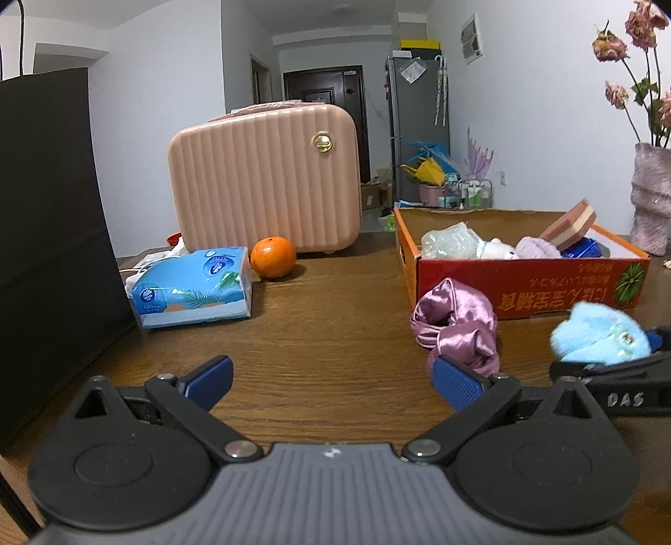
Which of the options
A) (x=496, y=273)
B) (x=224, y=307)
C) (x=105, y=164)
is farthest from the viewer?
(x=105, y=164)

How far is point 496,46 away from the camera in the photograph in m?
1.296

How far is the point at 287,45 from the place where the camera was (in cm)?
358.4

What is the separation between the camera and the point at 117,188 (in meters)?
2.552

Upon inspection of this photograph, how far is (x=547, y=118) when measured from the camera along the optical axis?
104.6cm

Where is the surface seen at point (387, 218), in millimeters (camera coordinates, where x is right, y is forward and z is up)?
(527, 3028, 615)

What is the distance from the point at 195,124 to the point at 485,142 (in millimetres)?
2340

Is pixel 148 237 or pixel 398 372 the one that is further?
pixel 148 237

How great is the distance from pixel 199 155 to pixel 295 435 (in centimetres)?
41.8

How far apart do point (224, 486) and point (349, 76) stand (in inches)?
192.97

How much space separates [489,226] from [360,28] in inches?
176.12

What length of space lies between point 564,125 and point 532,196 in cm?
45.9

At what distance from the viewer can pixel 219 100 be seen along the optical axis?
7.279ft

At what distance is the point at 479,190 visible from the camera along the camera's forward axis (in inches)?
69.58

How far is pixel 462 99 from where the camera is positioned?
2.117 meters

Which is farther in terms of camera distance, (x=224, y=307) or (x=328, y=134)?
(x=328, y=134)

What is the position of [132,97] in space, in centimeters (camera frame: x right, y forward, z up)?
(-192.9, 216.2, 175.7)

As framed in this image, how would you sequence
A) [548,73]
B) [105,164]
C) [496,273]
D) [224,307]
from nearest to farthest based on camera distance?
1. [496,273]
2. [224,307]
3. [548,73]
4. [105,164]

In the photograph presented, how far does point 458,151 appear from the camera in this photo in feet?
8.038

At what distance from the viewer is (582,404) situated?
0.223 ft

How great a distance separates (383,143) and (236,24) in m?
2.744

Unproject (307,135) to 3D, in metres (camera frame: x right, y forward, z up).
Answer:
(-0.038, 0.412, 0.207)

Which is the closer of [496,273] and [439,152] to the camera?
[496,273]
